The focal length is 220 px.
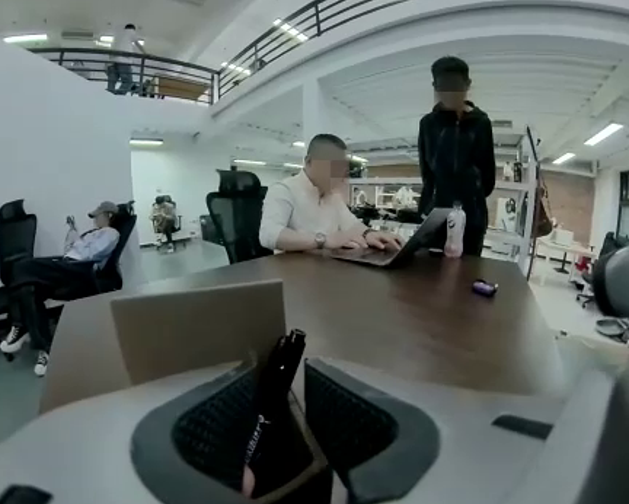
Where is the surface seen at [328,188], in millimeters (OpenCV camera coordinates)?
(68, -296, 1015)

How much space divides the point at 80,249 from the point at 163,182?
337.6cm

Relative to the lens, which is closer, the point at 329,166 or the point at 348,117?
the point at 329,166

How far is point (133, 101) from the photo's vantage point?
7.731 feet

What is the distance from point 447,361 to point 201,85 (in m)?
4.940

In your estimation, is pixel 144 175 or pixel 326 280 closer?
pixel 326 280

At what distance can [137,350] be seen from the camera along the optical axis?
0.075 m

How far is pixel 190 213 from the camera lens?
14.389ft

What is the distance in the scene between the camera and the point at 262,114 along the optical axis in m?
3.209

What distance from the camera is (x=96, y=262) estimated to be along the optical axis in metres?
1.069

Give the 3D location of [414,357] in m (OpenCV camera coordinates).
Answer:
(0.139, 0.142, 0.278)

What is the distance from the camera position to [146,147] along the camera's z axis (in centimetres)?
338.0

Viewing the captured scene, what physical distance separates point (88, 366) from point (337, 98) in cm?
399.3

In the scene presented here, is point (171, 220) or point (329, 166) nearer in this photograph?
point (329, 166)

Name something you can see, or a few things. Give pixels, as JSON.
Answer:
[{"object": "pen", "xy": [268, 408]}]

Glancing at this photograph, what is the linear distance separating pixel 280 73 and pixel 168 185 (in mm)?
3210

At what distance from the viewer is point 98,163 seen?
134.4 centimetres

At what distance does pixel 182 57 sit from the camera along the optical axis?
383.7 cm
